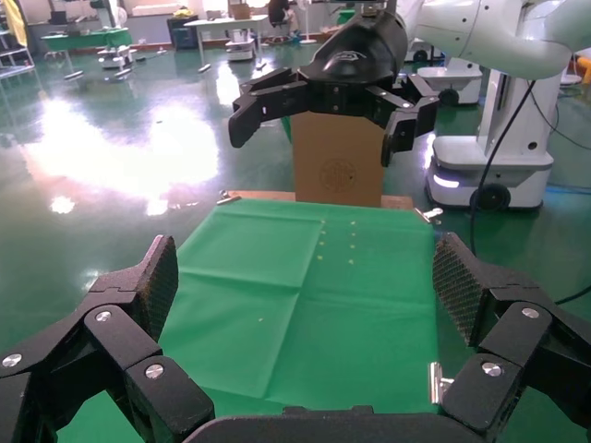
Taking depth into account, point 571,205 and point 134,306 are 2.4 meters apart.
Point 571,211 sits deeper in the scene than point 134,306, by 1.9 meters.
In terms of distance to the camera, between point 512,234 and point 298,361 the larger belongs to point 512,234.
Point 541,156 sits 1.9 meters from the camera.
